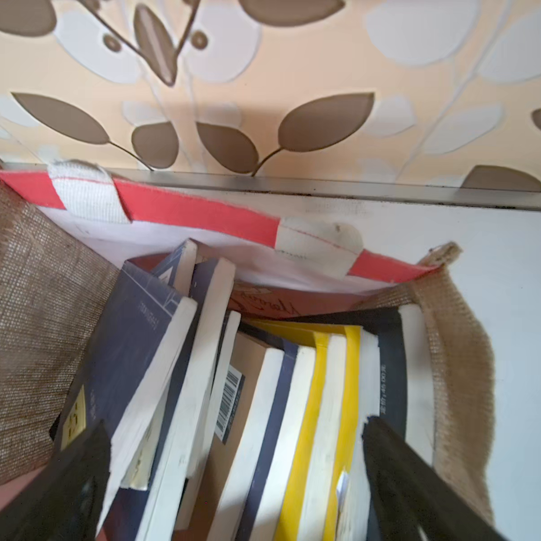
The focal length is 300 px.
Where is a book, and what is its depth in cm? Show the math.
Location: (256, 359)
Edge pixels: (214, 438), (259, 452)
Apparent span = sqrt((259 - 214)^2 + (452 - 438)^2) = 47 px
True span: about 3.1 cm
Depth = focal length * true span / apparent span = 300 * 3.1 / 47 = 19.8 cm
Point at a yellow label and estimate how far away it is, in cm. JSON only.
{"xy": [76, 419], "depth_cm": 21.2}
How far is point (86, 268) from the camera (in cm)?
25.8
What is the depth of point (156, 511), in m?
0.147
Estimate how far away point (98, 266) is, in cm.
27.0
